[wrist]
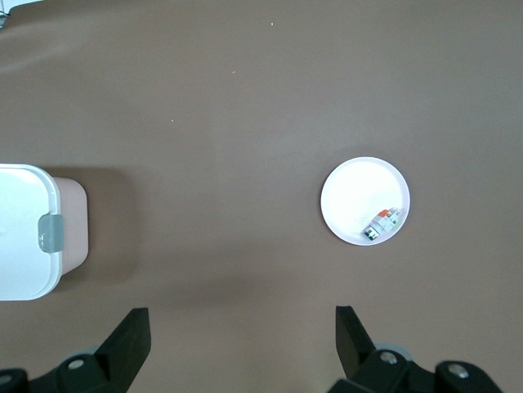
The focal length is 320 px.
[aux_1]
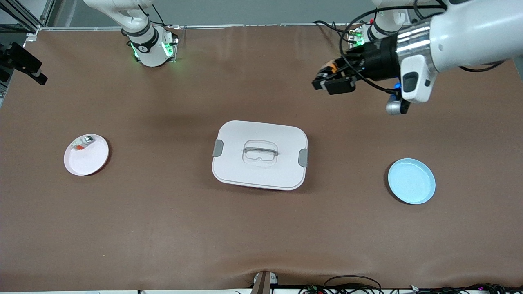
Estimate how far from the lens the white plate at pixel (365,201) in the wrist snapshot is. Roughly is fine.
~67 centimetres

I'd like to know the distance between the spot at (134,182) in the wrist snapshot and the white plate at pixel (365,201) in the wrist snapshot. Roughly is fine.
~50 centimetres

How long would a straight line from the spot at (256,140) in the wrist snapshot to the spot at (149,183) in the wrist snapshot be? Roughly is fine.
~25 centimetres

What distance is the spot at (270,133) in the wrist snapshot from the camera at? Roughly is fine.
~68 centimetres

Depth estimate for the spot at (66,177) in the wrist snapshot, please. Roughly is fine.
~69 centimetres

